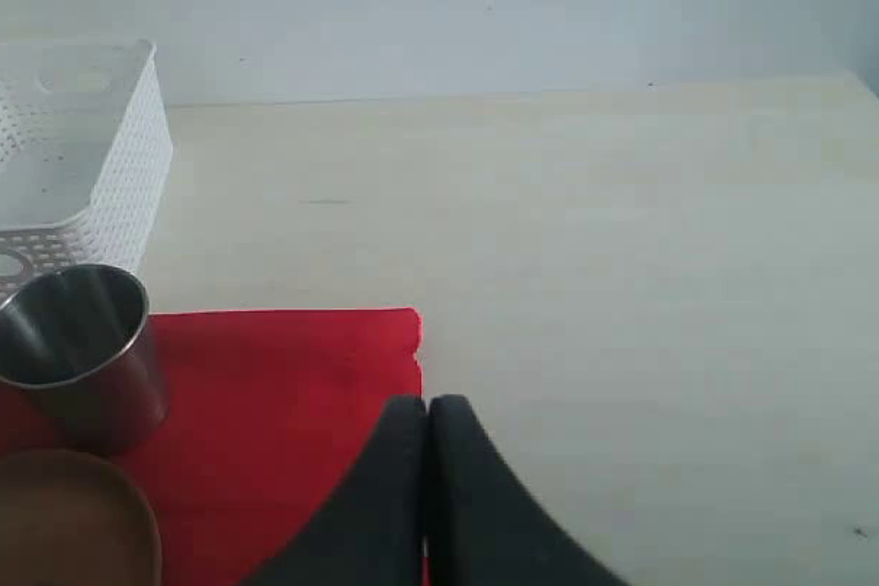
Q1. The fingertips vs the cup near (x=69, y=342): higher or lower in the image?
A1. lower

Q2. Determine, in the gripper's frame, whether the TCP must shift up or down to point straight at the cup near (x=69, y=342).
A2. down

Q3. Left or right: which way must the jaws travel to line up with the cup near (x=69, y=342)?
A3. left

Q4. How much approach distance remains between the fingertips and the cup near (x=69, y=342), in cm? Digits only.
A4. 25.1

